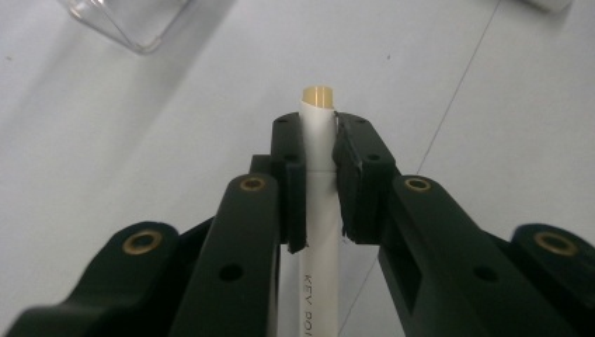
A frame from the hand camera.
depth reading for pixel <315, 271> = 0.111m
pixel <115, 127> distance to camera = 0.150m
closer one (pixel <390, 223>, pixel <403, 32>) = pixel <390, 223>
pixel <584, 141> distance from lens = 0.143m
closer to camera (pixel <41, 219> vs pixel <452, 236>) = pixel <452, 236>
pixel <584, 141> → pixel <41, 219> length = 0.257m
pixel <403, 32> / pixel <390, 223> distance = 0.121m
